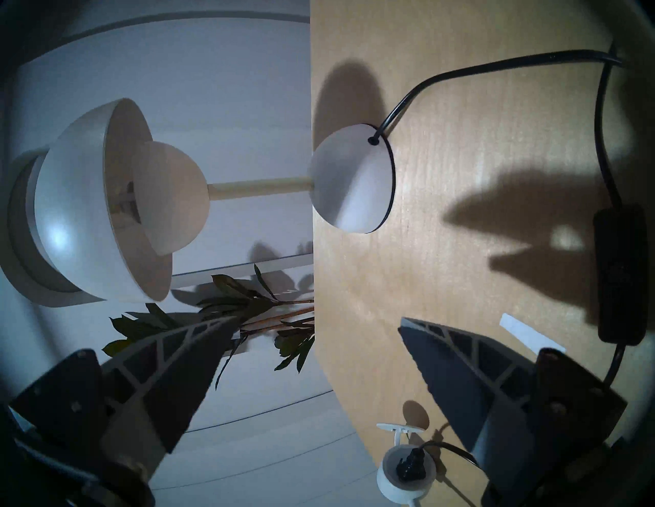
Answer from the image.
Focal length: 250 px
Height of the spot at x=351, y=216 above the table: 3.4 cm
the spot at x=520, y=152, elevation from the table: 0.0 cm
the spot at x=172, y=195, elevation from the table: 18.8 cm
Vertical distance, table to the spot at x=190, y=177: 17.4 cm
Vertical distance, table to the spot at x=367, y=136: 1.7 cm
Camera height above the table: 15.5 cm
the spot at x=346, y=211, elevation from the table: 3.9 cm
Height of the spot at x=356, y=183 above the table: 3.4 cm
